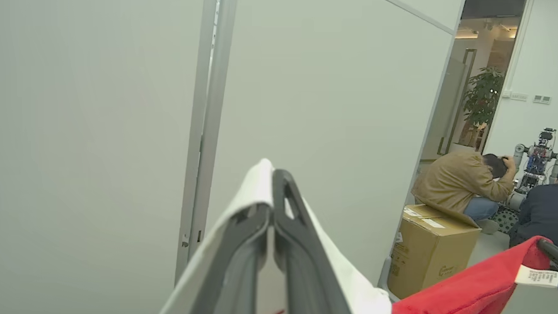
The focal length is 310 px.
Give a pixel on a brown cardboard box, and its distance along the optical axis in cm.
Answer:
(431, 248), 136.6 cm

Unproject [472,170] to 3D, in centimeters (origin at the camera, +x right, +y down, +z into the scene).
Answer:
(143.8, 10.3, 236.5)

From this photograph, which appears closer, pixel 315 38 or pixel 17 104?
pixel 17 104

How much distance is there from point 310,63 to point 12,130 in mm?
540

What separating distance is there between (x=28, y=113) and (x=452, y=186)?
2654 mm

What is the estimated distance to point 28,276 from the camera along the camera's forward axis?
0.459m

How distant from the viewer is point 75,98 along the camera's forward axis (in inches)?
17.20

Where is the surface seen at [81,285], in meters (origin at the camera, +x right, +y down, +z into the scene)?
(-0.351, 0.229, 0.514)

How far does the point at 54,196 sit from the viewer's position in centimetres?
45.3

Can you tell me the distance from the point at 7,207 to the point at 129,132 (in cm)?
20.6

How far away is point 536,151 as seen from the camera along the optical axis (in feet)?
9.045

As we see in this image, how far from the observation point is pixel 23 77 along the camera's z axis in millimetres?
393

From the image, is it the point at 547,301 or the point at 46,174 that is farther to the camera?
the point at 547,301

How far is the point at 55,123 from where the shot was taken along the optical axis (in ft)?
1.411

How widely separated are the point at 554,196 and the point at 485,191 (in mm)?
398

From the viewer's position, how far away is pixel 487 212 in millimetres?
2350

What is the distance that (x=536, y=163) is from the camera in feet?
8.988
